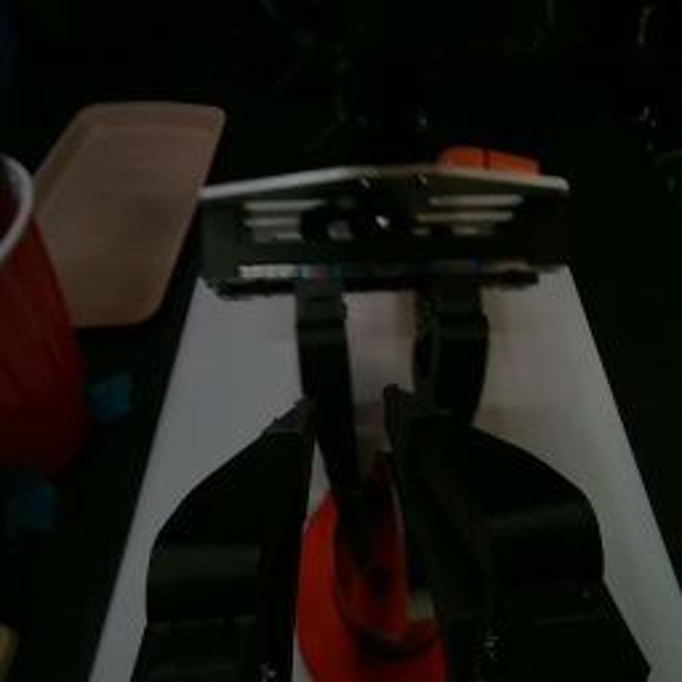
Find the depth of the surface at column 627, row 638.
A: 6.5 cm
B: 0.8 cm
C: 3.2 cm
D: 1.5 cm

A

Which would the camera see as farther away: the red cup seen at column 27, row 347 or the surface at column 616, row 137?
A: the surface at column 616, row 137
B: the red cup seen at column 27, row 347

A

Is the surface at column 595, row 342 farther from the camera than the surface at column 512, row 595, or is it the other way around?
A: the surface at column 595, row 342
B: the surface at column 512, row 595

A

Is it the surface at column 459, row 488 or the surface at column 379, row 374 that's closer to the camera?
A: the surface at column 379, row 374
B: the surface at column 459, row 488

B

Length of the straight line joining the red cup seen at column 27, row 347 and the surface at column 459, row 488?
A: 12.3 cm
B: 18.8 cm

B

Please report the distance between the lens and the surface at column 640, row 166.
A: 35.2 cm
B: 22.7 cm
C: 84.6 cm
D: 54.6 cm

A

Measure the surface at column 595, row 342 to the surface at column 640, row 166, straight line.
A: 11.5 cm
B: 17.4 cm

B

